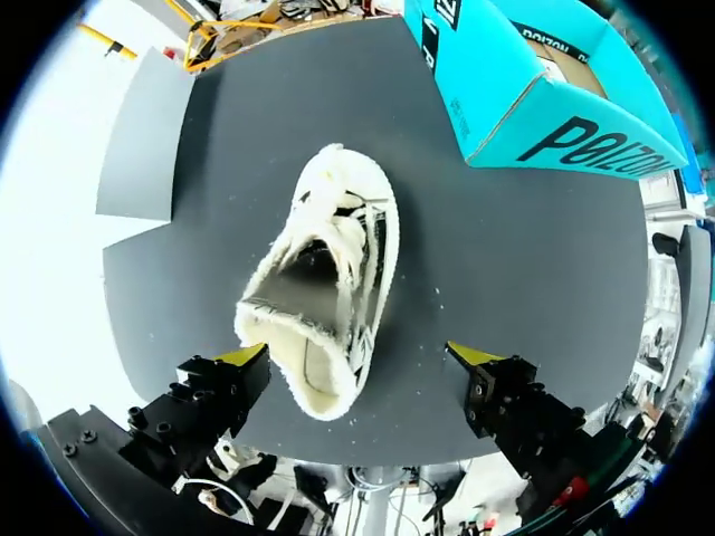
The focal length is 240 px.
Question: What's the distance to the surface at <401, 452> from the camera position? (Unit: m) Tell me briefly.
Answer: In camera coordinates, the surface at <401, 452> has a depth of 0.24 m.

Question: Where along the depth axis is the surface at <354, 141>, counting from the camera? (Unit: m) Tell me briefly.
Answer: The depth of the surface at <354, 141> is 0.23 m.

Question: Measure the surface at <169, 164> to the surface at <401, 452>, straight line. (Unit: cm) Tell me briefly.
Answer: Measured in 3D, the distance from the surface at <169, 164> to the surface at <401, 452> is 54 cm.

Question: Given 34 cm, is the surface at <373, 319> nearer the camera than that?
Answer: Yep.

